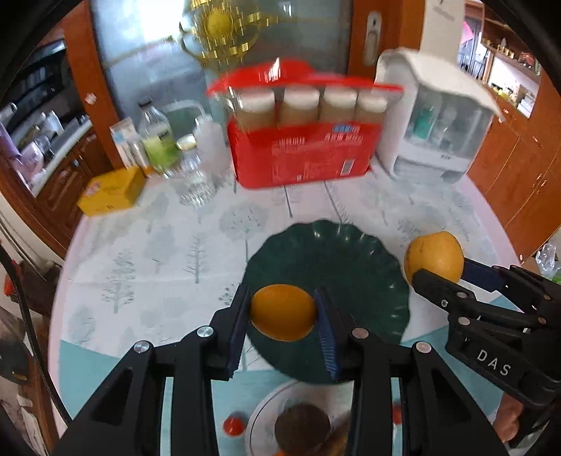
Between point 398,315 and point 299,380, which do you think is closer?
point 299,380

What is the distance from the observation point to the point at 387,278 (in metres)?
0.293

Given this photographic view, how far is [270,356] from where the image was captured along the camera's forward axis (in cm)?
23.0

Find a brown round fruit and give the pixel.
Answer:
(302, 429)

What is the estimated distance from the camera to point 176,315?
27.9 cm

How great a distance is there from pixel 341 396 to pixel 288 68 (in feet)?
1.534

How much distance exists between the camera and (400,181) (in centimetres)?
43.7

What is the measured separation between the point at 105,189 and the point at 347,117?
54.4 cm

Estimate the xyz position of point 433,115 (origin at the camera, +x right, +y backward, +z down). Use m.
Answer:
(0.313, -0.302, -0.248)

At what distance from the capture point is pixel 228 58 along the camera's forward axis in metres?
0.348

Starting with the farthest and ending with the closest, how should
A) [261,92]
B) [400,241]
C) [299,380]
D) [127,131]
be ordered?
[127,131] > [400,241] > [261,92] > [299,380]

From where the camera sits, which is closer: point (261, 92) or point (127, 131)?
point (261, 92)

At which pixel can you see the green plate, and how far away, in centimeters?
[364,266], 31.2 centimeters

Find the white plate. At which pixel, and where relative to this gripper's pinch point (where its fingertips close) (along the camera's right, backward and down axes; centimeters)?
(259, 421), offset (-2.5, -6.8, 19.8)

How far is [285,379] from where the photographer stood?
233 mm

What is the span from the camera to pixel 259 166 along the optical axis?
360mm

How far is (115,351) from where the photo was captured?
235mm

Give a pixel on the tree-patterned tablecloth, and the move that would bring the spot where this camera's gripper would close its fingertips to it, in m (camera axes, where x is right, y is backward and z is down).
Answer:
[147, 245], offset (-0.245, -0.217, -0.020)

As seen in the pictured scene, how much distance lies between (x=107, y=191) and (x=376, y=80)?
66.6 centimetres

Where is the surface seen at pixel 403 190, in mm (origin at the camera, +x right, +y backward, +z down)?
(278, -420, -106)

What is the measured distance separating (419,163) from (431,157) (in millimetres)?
36
